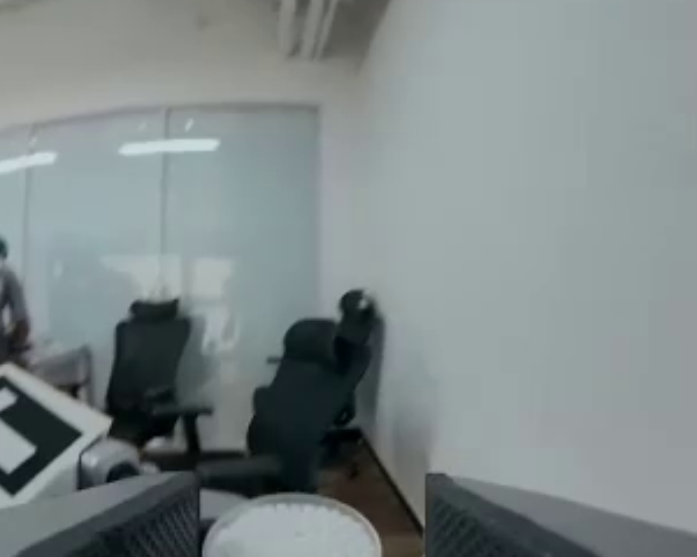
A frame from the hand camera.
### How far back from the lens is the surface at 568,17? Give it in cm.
Depth: 64.8 centimeters.

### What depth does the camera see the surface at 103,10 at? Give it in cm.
About 205.5 centimeters from the camera.

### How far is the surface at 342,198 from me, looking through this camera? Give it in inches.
The camera is 96.2 inches from the surface at 342,198.

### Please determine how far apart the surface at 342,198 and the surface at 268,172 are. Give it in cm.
I'd say 54.4 centimeters.

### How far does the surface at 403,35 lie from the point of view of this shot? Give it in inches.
Depth: 62.8 inches.

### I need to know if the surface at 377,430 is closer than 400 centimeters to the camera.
yes

